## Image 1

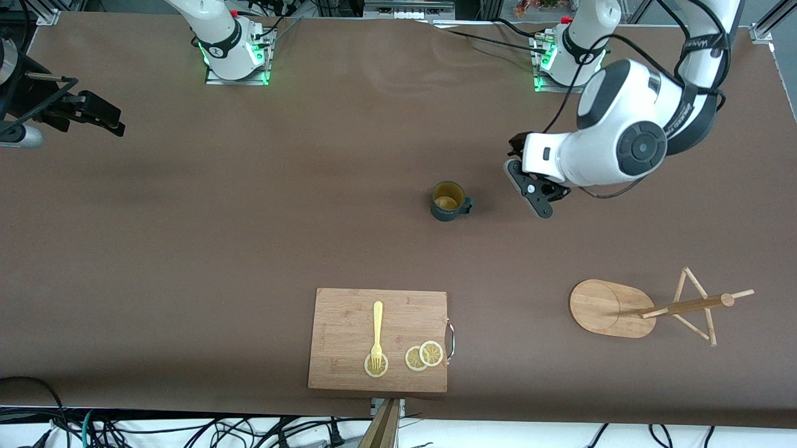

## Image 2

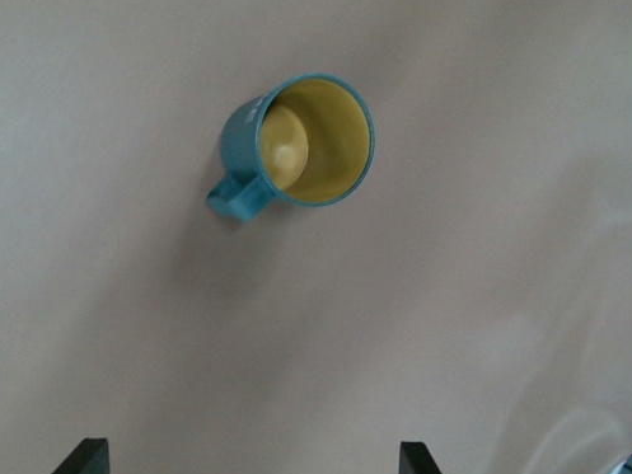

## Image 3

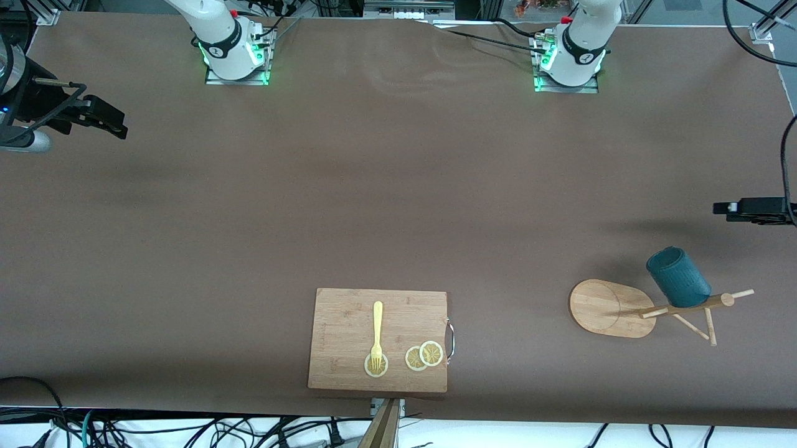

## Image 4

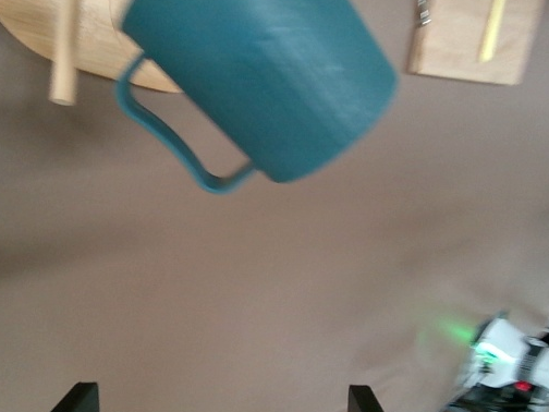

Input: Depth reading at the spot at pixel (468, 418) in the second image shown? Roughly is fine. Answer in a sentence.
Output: In camera coordinates, the spot at pixel (468, 418) in the second image shown has a depth of 53 centimeters.
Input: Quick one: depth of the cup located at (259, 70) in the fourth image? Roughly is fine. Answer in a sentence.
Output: Along the camera's viewing axis, the cup located at (259, 70) in the fourth image is 17 centimeters out.
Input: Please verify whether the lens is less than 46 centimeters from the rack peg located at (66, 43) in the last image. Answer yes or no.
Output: yes
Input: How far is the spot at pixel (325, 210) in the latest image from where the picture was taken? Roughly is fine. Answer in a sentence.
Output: The z-distance from the camera to the spot at pixel (325, 210) in the latest image is 61 centimeters.
